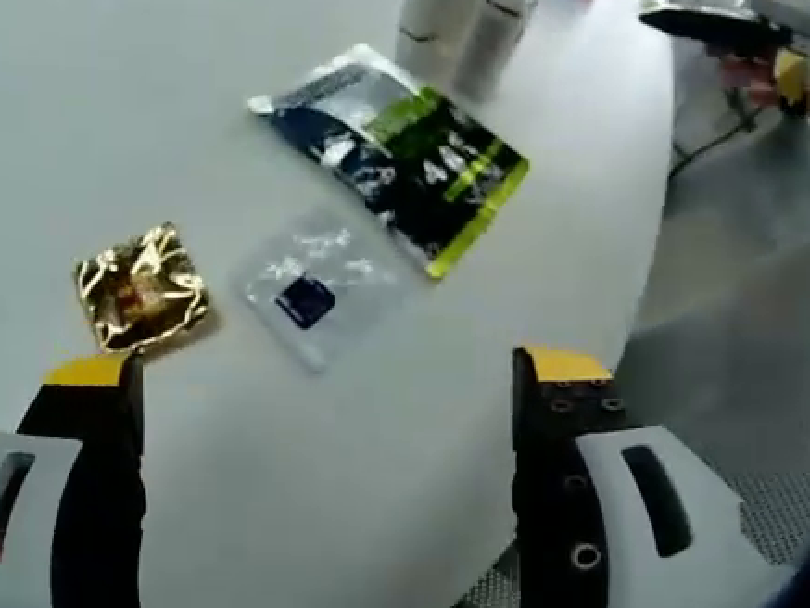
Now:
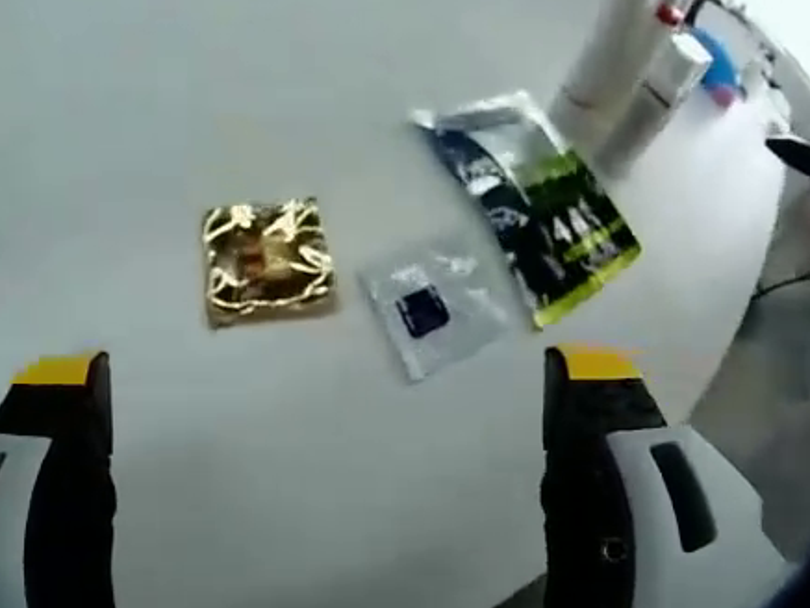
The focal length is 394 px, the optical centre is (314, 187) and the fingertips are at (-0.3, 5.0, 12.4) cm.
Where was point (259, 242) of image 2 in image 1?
[130, 282]
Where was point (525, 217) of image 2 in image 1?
[391, 171]
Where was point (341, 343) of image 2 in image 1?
[234, 356]
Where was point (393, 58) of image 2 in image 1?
[222, 52]
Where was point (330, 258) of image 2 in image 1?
[200, 276]
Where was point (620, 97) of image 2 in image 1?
[462, 19]
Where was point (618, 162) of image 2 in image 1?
[480, 84]
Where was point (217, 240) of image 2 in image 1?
[93, 292]
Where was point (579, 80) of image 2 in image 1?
[413, 15]
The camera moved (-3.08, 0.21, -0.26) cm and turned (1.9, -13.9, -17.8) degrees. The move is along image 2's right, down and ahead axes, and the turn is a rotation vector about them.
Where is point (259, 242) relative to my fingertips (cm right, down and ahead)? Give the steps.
Same point in image 1: (130, 282)
Lens distortion: too large to triangulate
Estimated depth ≈ 19.7 cm
Right of the camera = (x − centre x) × depth / focal length = (259 − 314) × 19.7 / 394 = -2.8 cm
Down from the camera = (y − centre y) × depth / focal length = (242 − 187) × 19.7 / 394 = 2.8 cm
Offset = (right, down, depth) − fingertips = (-2.8, 2.8, 19.7) − (-0.3, 5.0, 12.4) = (-2.5, -2.2, 7.3) cm
If I closed now, would that point be between the fingertips? no
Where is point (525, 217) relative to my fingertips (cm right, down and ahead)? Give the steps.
Same point in image 1: (391, 171)
Lens distortion: too large to triangulate
Estimated depth ≈ 21.2 cm
Right of the camera ≈ 12.7 cm
Down from the camera ≈ 1.8 cm
Offset = (right, down, depth) − fingertips = (12.7, 1.8, 21.2) − (-0.3, 5.0, 12.4) = (13.0, -3.2, 8.8) cm
If I closed now, would that point be between the fingertips? no
